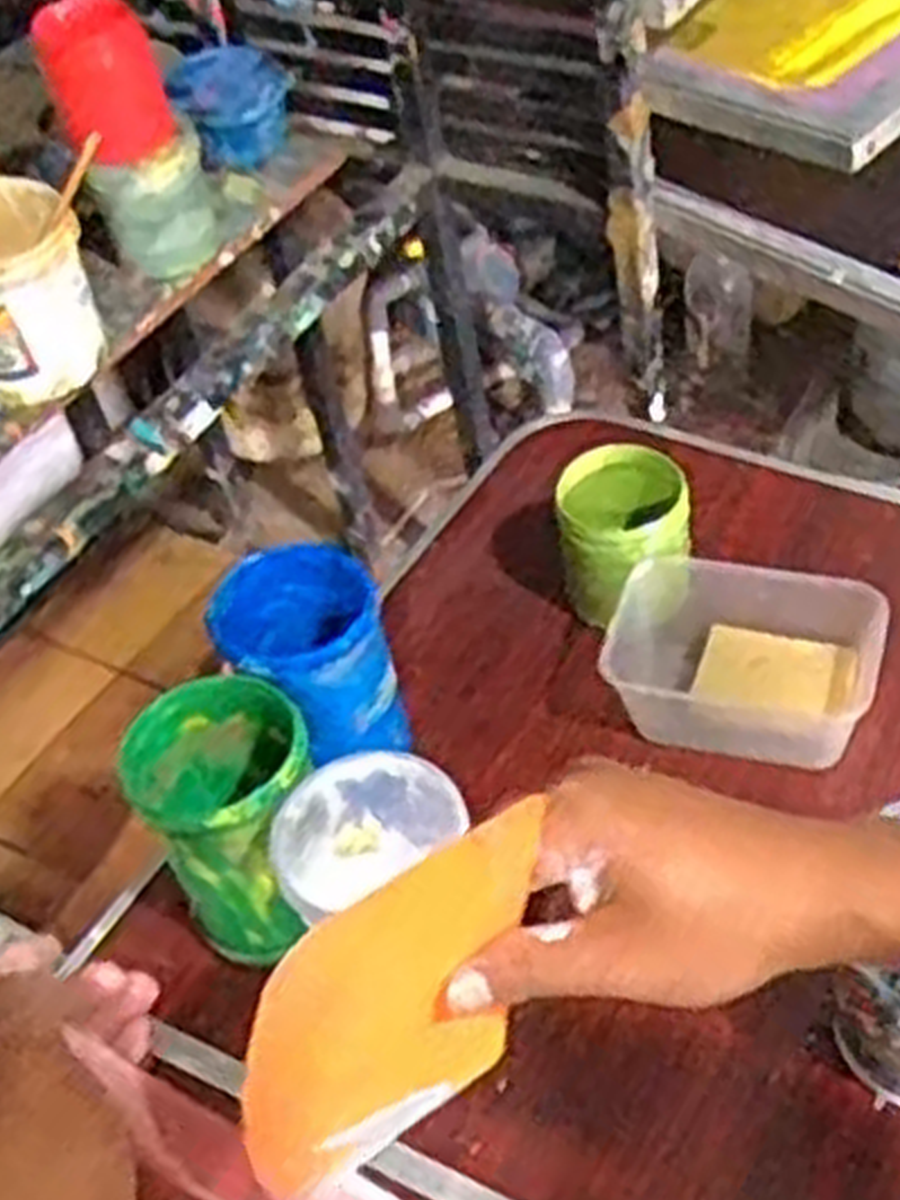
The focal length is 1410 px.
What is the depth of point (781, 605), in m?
0.881
